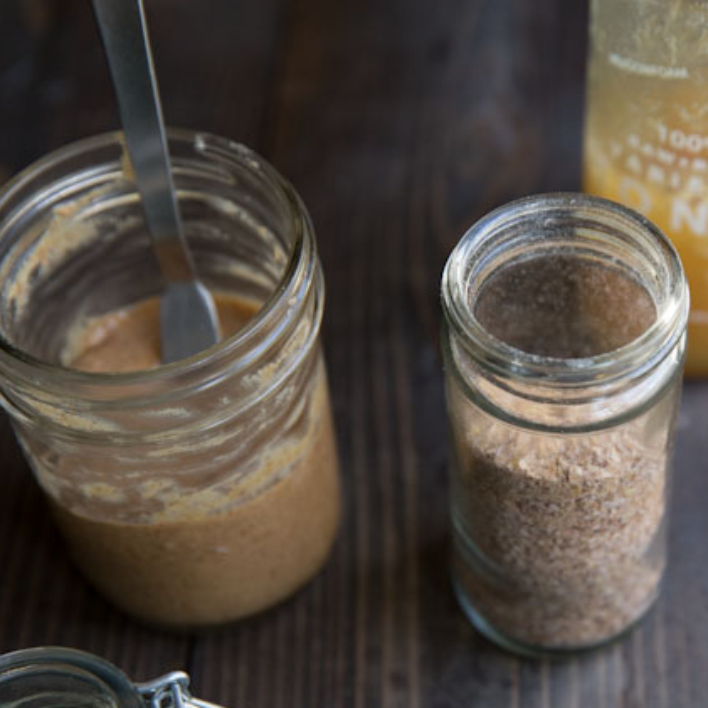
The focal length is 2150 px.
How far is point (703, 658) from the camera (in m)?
0.496
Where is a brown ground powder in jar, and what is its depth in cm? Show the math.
Pixel: (562, 478)
Edges: (562, 256), (562, 646)
Span in the image = 646 − 256 = 390 px
Real span ≈ 8.4 cm
Depth = focal length × real span ÷ span in the image = 2150 × 8.4 ÷ 390 = 46.3 cm
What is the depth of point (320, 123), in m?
0.584
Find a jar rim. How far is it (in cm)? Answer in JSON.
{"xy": [160, 374], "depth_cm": 42.8}
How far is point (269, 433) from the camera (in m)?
0.462
